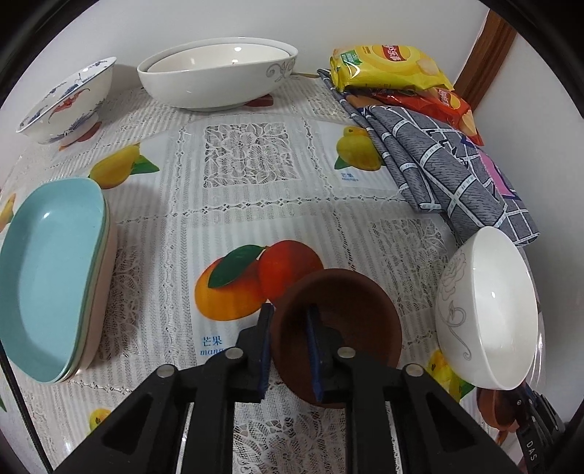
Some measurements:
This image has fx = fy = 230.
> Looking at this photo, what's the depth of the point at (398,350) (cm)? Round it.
About 10 cm
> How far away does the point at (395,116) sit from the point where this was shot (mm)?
About 175 mm
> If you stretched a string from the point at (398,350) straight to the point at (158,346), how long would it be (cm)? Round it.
About 13 cm
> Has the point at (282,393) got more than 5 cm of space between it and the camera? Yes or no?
Yes
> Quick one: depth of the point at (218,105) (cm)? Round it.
About 19 cm
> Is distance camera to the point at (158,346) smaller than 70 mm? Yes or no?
No
